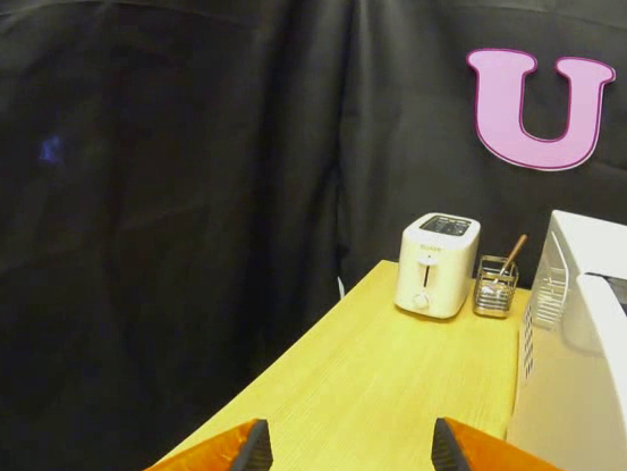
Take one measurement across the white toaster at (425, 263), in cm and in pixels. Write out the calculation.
Real span ≈ 12.9 cm
Edges: (398, 258), (470, 272)
Span in pixels = √((470 - 398)² + (272 - 258)²) = 73 px
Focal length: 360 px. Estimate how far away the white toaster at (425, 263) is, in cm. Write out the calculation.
Depth = focal length · real span / span in pixels = 360 · 12.9 / 73 = 63.6 cm
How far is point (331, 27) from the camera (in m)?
0.683
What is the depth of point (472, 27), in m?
0.619
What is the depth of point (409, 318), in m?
0.644
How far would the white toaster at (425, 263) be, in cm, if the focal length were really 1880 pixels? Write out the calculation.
Depth = focal length · real span / span in pixels = 1880 · 12.9 / 73 = 332.2 cm
